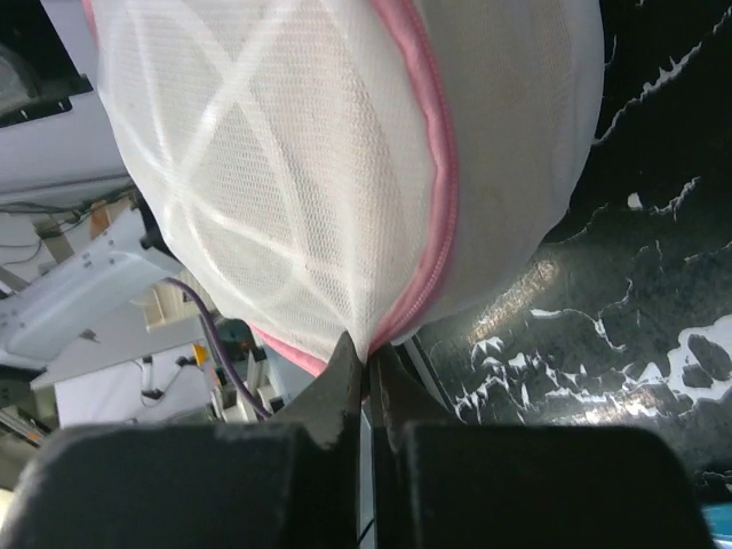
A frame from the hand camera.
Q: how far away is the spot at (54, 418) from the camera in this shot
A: Approximately 308.0 cm.
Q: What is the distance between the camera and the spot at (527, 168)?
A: Approximately 12.8 cm.
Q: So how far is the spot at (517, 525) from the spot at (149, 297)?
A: Approximately 101.6 cm.
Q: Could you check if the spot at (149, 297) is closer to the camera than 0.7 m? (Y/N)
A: N.
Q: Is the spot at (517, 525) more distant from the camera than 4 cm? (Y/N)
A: N.
